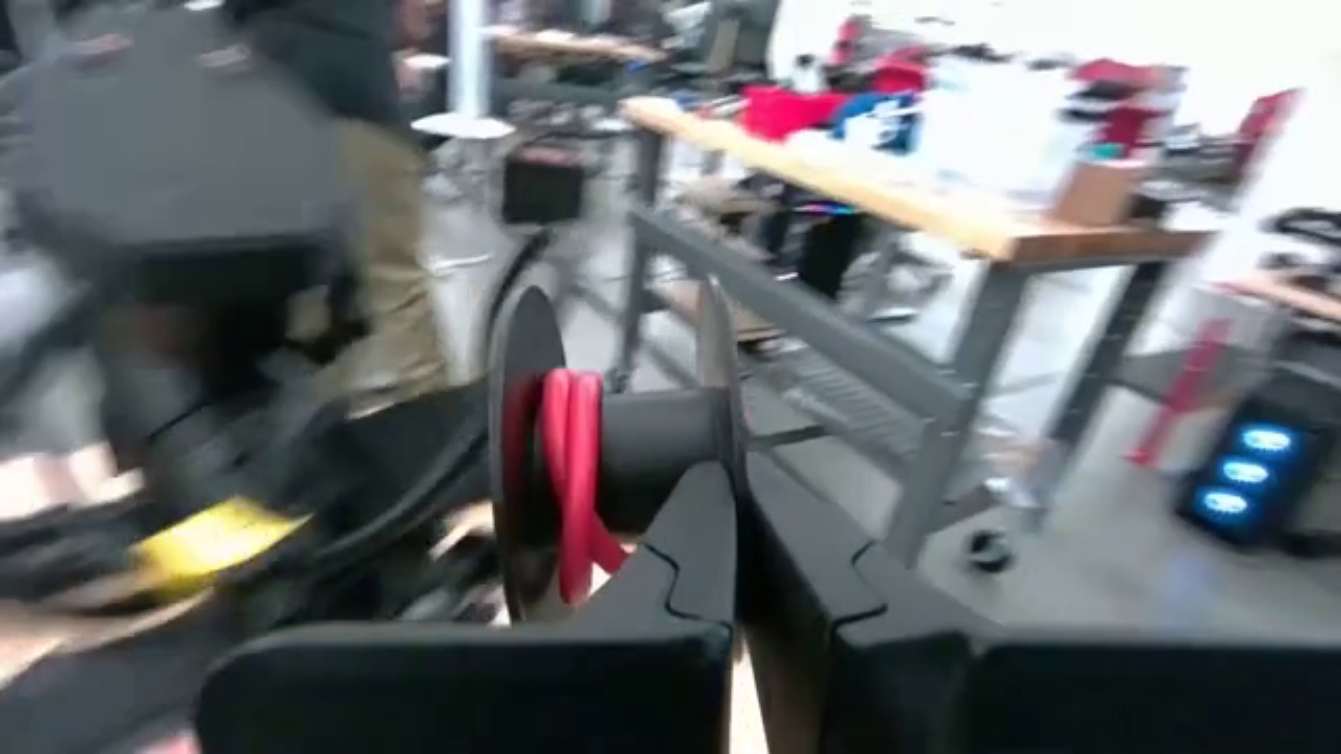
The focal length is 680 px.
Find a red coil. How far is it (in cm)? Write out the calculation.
Position in the image: (589, 545)
Endpoints: (569, 372), (592, 572)
Span in the image = √((592 - 569)² + (572 - 372)²) = 201 px
Actual span ≈ 3.6 cm
Depth = focal length × actual span / span in the image = 680 × 3.6 / 201 = 12.2 cm
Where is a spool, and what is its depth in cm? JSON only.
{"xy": [673, 430], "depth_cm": 12.0}
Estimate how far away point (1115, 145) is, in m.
1.260
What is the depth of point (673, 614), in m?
0.059
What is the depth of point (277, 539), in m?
0.179
